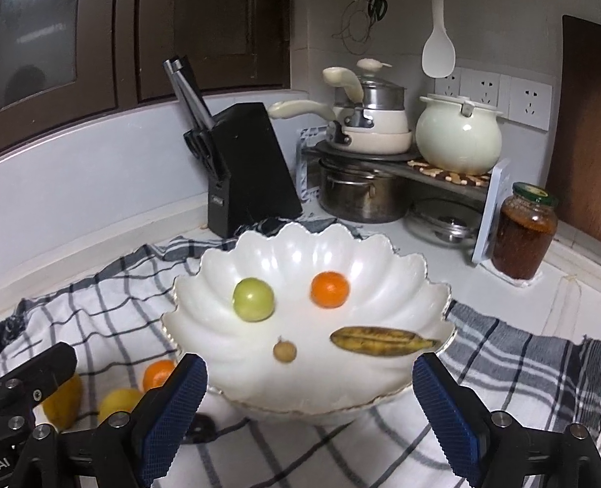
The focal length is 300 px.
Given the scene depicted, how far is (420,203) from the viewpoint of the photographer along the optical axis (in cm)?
54.8

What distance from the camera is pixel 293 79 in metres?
0.67

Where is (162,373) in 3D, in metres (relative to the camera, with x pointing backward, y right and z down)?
(-0.233, -0.124, 0.112)

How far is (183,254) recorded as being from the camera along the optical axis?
460mm

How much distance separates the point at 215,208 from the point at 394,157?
33.7cm

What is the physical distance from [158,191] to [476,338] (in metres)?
0.56

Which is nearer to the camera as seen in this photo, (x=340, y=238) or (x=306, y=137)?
(x=340, y=238)

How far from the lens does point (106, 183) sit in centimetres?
45.0

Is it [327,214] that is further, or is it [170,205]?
[327,214]

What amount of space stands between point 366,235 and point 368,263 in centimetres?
16.8

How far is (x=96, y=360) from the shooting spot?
0.923 ft

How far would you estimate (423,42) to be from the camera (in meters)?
0.49

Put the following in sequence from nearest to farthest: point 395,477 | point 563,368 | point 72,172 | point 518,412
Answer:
point 395,477 < point 518,412 < point 563,368 < point 72,172

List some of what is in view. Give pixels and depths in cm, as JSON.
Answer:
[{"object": "green apple", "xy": [253, 300], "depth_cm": 31.9}, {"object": "spotted banana", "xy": [381, 341], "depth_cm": 26.6}, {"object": "white scalloped bowl", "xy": [384, 259], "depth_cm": 37.1}, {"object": "small brown fruit", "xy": [285, 351], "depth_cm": 29.4}]

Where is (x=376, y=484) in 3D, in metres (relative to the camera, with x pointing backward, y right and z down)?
(-0.175, 0.057, 0.183)

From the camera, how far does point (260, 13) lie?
549mm

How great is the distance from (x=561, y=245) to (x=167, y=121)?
771 millimetres

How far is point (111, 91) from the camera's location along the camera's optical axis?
1.441ft
